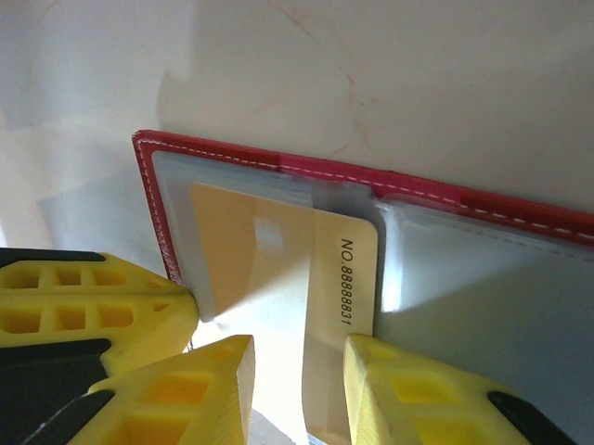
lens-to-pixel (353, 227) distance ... 7.9 centimetres
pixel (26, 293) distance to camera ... 10.8 centimetres
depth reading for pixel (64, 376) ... 9.4 centimetres
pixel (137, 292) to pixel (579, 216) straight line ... 12.1 centimetres
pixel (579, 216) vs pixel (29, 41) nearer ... pixel (579, 216)
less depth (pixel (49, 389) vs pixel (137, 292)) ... pixel (49, 389)
